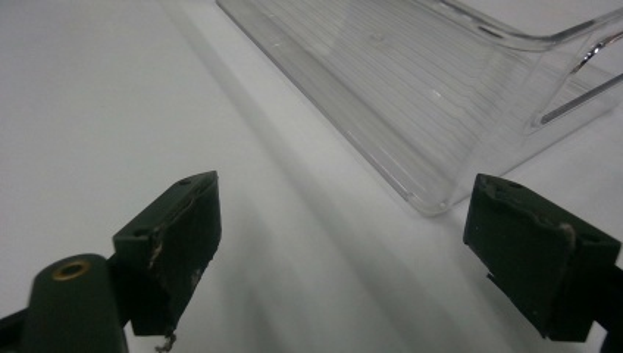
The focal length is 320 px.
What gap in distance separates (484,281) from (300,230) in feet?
0.23

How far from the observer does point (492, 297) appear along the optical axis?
11.3 centimetres

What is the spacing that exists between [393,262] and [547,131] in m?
0.12

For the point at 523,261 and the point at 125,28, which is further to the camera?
the point at 125,28

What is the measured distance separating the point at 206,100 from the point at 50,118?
3.21 inches

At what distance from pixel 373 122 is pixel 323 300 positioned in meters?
0.10

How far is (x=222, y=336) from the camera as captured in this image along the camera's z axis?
10.3 cm

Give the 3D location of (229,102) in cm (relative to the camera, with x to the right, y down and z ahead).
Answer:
(-4.5, -4.3, 18.0)

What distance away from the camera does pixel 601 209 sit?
0.15 meters

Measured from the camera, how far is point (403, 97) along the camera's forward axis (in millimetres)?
187

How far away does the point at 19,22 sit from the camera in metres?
0.23

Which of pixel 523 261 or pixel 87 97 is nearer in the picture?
pixel 523 261

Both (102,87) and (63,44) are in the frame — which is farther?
(63,44)

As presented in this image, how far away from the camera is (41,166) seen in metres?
0.15

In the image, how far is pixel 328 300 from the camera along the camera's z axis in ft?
0.36

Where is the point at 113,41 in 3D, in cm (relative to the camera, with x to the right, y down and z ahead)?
(-13.7, -9.4, 22.0)

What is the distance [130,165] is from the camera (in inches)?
5.84

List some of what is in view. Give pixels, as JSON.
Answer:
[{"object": "clear tray", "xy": [410, 88]}]
